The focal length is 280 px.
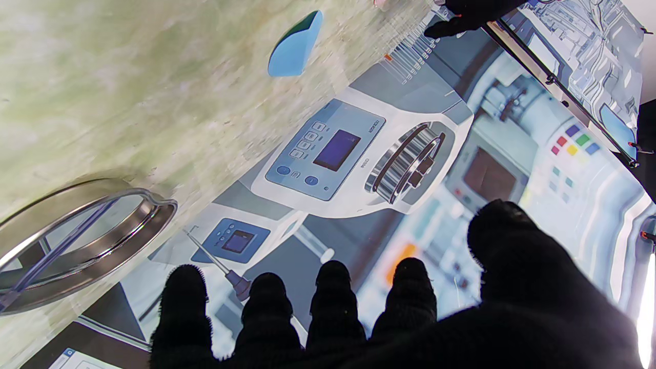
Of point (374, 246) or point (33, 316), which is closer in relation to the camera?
point (33, 316)

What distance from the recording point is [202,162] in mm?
335

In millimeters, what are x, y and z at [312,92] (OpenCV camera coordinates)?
(-24, -166, 501)

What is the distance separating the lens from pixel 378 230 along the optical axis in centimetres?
67.7

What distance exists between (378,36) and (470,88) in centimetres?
60.8

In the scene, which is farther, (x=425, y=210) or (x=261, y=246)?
(x=425, y=210)

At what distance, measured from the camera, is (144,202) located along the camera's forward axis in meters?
0.278

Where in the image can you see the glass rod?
(64,245)

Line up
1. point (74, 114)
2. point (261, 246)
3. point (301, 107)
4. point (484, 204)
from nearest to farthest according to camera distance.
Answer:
point (74, 114)
point (301, 107)
point (261, 246)
point (484, 204)

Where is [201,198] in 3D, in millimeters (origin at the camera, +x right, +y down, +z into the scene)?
(-204, 22, 457)

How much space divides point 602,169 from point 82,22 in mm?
1496

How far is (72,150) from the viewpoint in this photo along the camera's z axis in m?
0.156

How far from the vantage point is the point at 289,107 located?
450 millimetres

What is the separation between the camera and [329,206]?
0.661 m

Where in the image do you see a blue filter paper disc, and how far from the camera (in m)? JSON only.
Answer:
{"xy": [294, 46], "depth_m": 0.285}

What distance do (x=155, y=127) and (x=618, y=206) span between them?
4.804ft

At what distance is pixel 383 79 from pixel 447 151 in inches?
11.78

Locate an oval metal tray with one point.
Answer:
(87, 230)

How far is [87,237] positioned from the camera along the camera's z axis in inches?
9.69

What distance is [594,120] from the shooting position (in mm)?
1285
